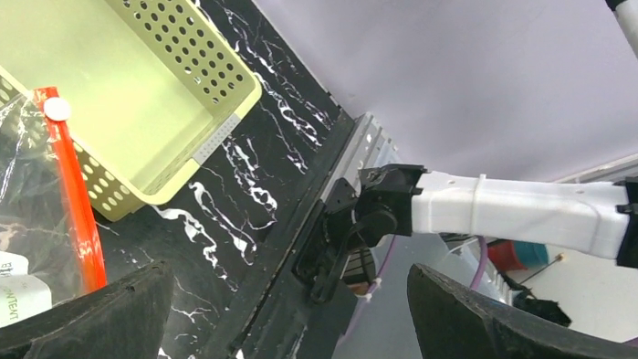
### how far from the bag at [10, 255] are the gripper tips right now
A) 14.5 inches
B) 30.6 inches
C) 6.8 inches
C)

